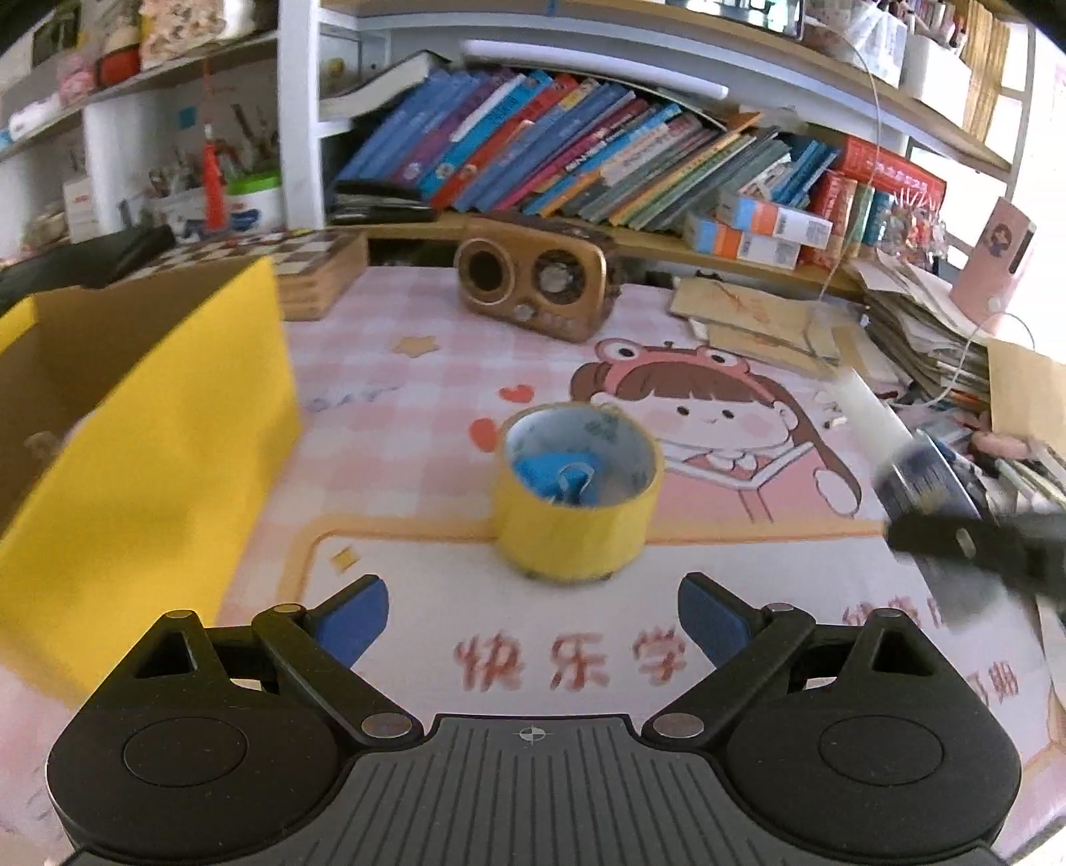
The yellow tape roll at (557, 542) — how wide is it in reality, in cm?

7 cm

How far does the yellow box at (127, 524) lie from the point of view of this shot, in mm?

127 mm

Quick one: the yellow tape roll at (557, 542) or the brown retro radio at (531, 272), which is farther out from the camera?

The brown retro radio

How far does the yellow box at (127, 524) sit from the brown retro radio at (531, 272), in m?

0.33 m

